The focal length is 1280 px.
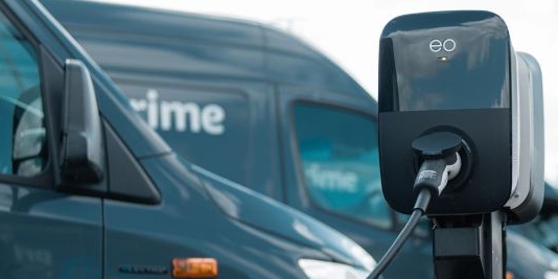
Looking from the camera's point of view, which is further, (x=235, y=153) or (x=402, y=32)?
(x=235, y=153)

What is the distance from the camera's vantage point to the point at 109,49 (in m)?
6.33

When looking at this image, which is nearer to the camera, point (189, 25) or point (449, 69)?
point (449, 69)

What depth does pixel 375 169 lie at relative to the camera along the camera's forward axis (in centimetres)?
679

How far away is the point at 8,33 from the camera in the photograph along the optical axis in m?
3.51

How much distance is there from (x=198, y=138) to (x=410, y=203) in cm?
416

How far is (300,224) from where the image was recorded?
386cm

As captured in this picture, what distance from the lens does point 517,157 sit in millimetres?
2263

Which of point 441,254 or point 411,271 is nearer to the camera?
point 441,254

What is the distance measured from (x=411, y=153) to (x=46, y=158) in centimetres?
141

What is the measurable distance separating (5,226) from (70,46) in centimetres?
58

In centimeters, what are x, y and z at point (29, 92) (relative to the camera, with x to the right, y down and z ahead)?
(-67, -13, 348)

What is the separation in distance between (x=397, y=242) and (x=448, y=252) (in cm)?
10

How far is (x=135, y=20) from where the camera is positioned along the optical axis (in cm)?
643

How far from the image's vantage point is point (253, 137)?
255 inches

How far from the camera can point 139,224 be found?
350cm

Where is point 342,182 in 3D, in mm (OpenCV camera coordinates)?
(332, 225, 6721)

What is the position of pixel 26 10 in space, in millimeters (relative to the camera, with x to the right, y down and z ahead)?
(-690, -351, 3535)

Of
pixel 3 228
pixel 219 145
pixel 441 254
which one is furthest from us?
pixel 219 145

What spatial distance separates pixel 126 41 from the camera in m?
6.39

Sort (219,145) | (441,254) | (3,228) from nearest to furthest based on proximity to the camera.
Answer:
(441,254) < (3,228) < (219,145)

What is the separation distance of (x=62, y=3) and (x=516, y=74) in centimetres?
427

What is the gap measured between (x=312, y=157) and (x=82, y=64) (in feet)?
11.0
